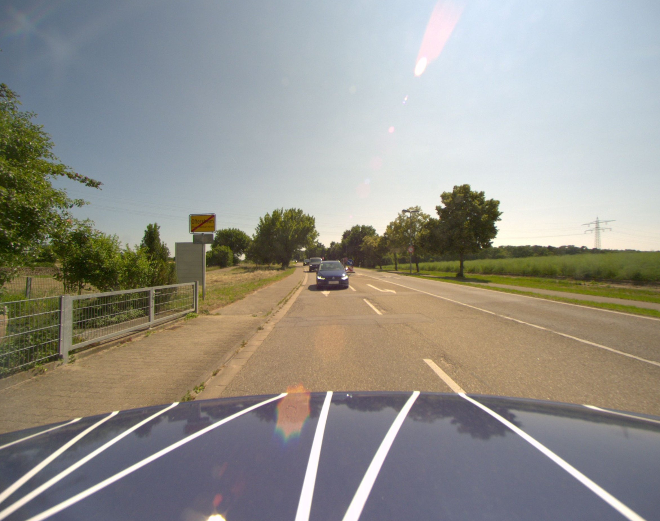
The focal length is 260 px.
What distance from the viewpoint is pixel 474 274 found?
2968cm

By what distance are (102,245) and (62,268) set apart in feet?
2.72

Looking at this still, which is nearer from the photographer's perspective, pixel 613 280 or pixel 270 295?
pixel 270 295

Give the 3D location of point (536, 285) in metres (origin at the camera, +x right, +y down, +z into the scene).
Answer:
(14.30, 1.78, 17.77)

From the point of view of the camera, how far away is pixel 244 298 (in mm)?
10811

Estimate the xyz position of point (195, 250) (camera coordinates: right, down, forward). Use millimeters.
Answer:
(-5435, -402, 10384)

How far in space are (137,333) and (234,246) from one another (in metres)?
78.5

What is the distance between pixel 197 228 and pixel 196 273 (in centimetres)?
237

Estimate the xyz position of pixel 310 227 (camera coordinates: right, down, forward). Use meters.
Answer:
(-4.03, -6.78, 53.96)

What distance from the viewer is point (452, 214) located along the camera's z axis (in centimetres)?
2423

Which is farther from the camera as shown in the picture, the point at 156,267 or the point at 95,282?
the point at 156,267

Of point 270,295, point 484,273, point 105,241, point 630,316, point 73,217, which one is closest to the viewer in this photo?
point 73,217

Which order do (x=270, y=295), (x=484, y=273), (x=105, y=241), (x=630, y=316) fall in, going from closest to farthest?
1. (x=105, y=241)
2. (x=630, y=316)
3. (x=270, y=295)
4. (x=484, y=273)

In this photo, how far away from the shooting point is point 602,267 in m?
17.6

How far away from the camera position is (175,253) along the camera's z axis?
34.7 ft

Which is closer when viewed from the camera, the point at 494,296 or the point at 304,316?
the point at 304,316

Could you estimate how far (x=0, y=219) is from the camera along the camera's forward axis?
284 cm

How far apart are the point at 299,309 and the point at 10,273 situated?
670 cm

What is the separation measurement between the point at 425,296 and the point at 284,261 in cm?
4961

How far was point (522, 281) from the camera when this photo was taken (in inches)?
810

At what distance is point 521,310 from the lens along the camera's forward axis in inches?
308

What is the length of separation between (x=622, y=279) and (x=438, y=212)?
1400 centimetres

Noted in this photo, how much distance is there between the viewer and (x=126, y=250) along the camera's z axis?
6458mm
